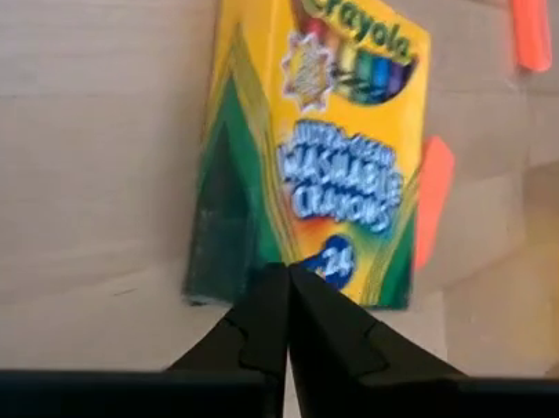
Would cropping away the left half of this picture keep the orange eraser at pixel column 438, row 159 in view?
Yes

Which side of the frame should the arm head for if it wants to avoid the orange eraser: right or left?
Left

